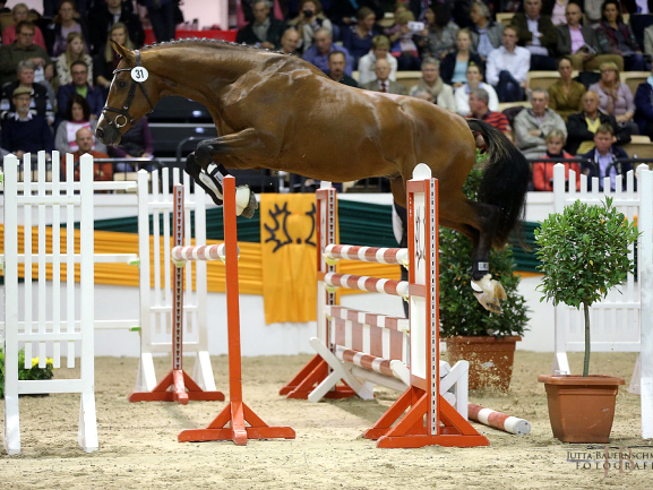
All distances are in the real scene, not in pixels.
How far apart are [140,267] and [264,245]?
425cm

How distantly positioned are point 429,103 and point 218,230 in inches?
243

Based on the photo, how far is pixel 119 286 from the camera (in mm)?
14949

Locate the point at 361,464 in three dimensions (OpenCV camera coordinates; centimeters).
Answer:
(13, 83, 654)

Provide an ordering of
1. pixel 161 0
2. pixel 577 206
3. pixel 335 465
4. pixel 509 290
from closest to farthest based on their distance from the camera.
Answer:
1. pixel 335 465
2. pixel 577 206
3. pixel 509 290
4. pixel 161 0

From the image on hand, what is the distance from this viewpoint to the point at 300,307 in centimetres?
1525

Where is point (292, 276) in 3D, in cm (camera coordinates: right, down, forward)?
(-30, 28, 1516)

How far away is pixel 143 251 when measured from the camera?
1102 cm

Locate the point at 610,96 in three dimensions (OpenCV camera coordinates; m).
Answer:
(3.13, -1.63, 19.16)

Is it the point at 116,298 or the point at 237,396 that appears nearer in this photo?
the point at 237,396

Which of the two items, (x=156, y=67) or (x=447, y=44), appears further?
(x=447, y=44)

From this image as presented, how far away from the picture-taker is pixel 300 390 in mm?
10882

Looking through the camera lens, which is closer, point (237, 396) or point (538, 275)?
point (237, 396)

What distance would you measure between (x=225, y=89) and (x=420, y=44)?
12.1 m

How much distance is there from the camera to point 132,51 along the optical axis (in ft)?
28.8

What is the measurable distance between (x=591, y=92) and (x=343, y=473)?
1233 cm

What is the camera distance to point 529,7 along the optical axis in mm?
21053

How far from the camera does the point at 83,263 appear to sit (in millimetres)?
7513

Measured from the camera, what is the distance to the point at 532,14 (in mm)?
21131

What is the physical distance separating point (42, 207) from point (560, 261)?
228cm

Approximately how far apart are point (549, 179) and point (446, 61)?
3971 mm

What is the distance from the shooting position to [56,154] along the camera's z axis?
7.45m

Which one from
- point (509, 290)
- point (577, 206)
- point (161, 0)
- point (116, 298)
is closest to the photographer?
point (577, 206)
